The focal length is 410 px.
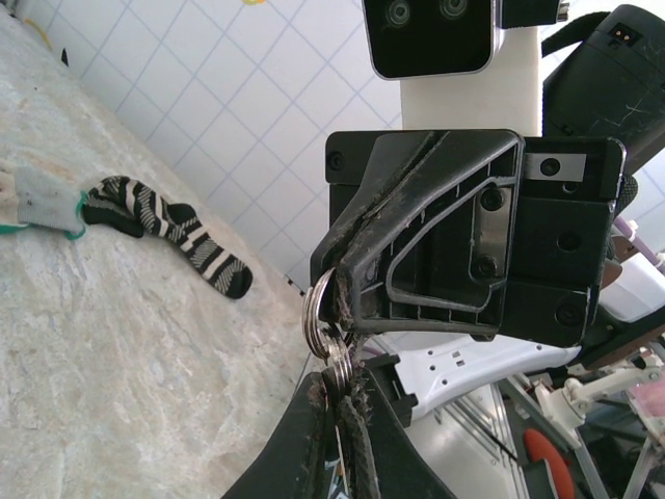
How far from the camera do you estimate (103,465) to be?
0.322 metres

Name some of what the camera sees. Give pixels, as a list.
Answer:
- silver key ring [312,320]

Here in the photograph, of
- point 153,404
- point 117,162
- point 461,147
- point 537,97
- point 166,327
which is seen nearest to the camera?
point 461,147

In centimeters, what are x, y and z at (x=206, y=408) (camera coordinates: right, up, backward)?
(-13.1, -16.3, -42.3)

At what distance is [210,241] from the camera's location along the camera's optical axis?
0.592 m

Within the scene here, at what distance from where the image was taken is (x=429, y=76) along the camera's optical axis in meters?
0.144

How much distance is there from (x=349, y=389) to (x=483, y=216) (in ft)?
0.233

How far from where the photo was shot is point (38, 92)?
21.36 inches

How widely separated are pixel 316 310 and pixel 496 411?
1.067 meters

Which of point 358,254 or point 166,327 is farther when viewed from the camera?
point 166,327

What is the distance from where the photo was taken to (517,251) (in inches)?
5.47

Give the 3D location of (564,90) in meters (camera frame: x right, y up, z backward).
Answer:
(0.108, 0.074, -0.187)

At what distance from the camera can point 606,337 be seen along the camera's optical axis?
41.5 cm

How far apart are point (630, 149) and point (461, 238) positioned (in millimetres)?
119

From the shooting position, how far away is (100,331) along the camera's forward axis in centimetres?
39.2

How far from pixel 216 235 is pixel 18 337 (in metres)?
0.315

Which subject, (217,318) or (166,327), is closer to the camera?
(166,327)

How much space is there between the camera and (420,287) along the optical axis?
0.432ft
